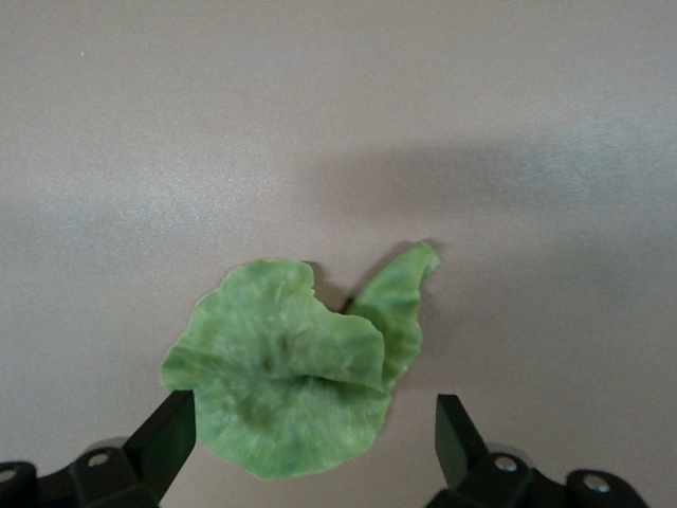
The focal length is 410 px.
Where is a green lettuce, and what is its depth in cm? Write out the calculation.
Pixel: (290, 378)
Edge pixels: (161, 380), (416, 353)
Apparent span = √((416 − 161)² + (380 − 353)²) = 256 px
Actual span ≈ 12.4 cm
Distance from the camera = focal length × actual span ÷ apparent span = 410 × 12.4 ÷ 256 = 19.9 cm
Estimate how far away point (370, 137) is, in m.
0.185
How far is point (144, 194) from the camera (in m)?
0.191
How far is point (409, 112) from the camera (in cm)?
18.3
